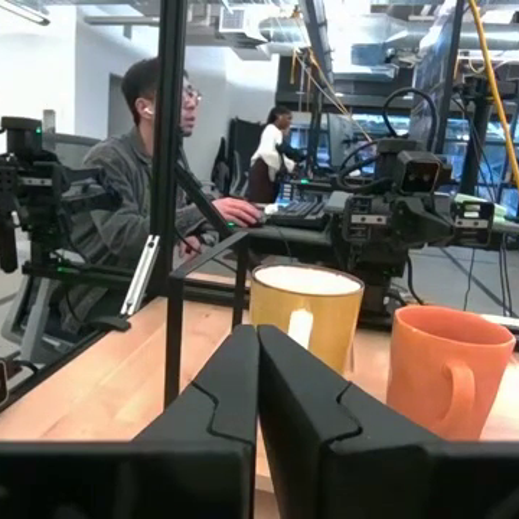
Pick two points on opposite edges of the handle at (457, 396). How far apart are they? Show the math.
Actual size ≈ 4.6 cm
Endpoints: (455, 428), (461, 362)
Size in the image = sqrt((461 - 455)^2 + (428 - 362)^2) = 66 px
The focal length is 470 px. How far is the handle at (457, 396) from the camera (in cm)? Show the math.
Distance from the camera = focal length * actual size / size in the image = 470 * 4.6 / 66 = 32.8 cm
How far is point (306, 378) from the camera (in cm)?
7.7
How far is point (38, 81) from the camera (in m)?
4.848
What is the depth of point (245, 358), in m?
0.086
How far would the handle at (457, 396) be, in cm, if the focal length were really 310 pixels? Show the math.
Distance from the camera = focal length * actual size / size in the image = 310 * 4.6 / 66 = 21.6 cm
